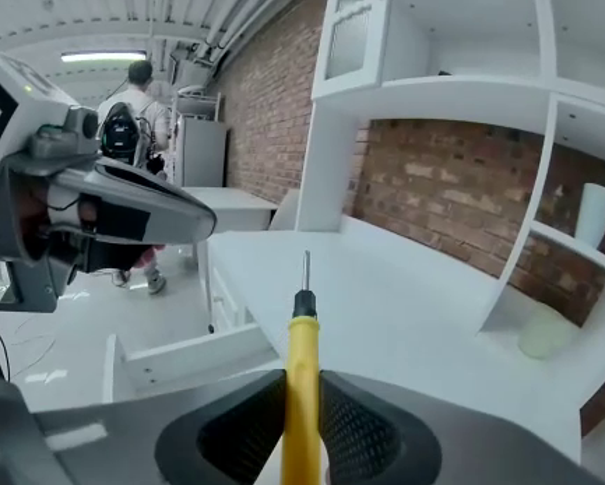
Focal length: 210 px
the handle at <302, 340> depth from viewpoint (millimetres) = 114
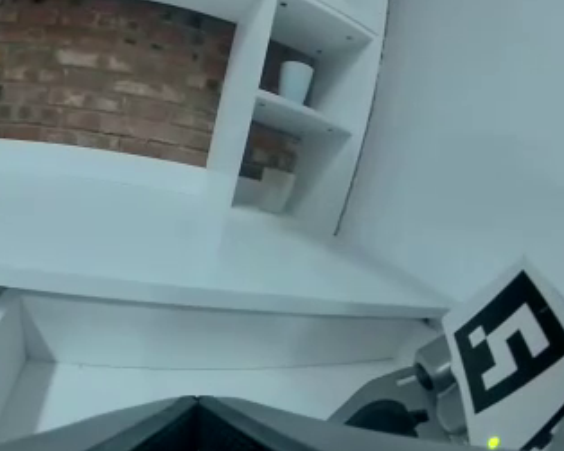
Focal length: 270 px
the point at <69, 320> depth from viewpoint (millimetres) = 187
